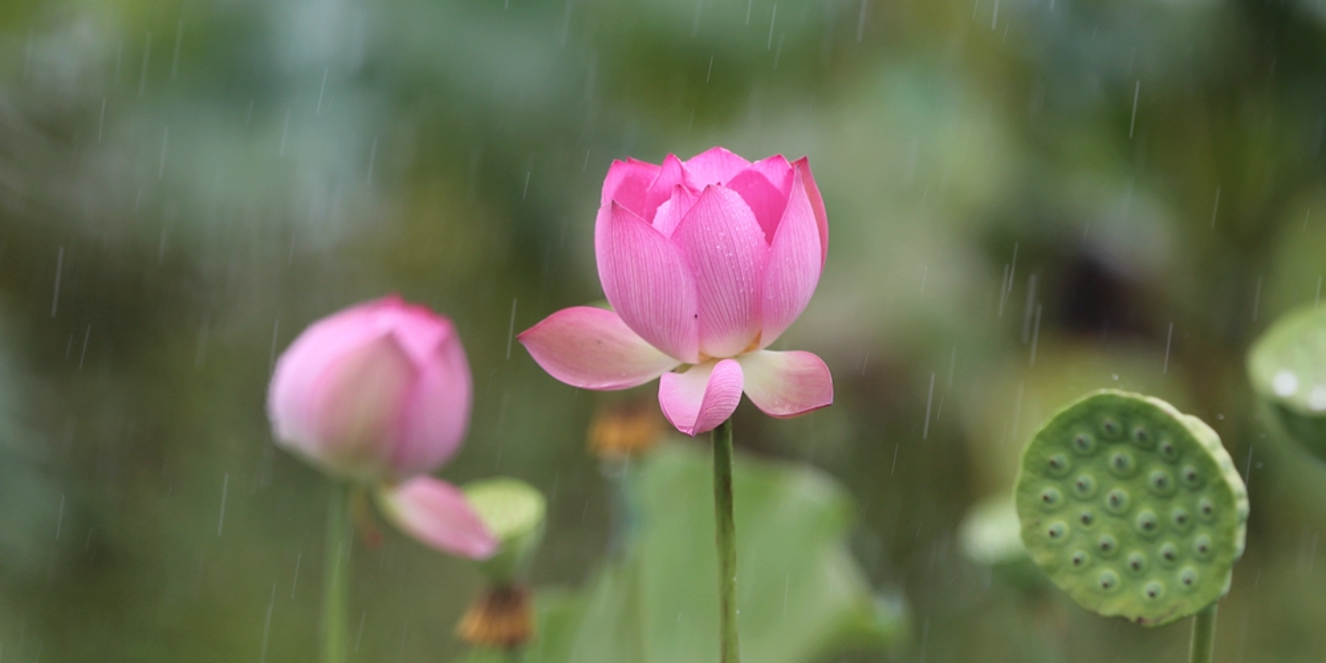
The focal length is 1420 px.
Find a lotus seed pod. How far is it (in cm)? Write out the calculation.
Location: (1131, 508)
Edge pixels: (1046, 423), (1221, 596)
Apparent size = √((1221 - 1046)² + (596 - 423)²) = 246 px
Physical size ≈ 10.6 cm
Depth = focal length × physical size / apparent size = 1420 × 10.6 / 246 = 61.2 cm
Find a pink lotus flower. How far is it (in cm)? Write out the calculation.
Location: (699, 288)
Edge pixels: (617, 389), (802, 158)
Apparent size = √((802 - 617)² + (389 - 158)²) = 296 px
Physical size ≈ 12.7 cm
Depth = focal length × physical size / apparent size = 1420 × 12.7 / 296 = 60.9 cm
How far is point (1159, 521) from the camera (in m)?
0.616
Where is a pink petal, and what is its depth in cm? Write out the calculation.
Location: (792, 264)
Edge pixels: (767, 346), (800, 162)
Apparent size = √((800 - 767)² + (346 - 162)²) = 187 px
Physical size ≈ 8.0 cm
Depth = focal length × physical size / apparent size = 1420 × 8.0 / 187 = 60.7 cm
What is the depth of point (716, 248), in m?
0.604
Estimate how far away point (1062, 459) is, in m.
0.623
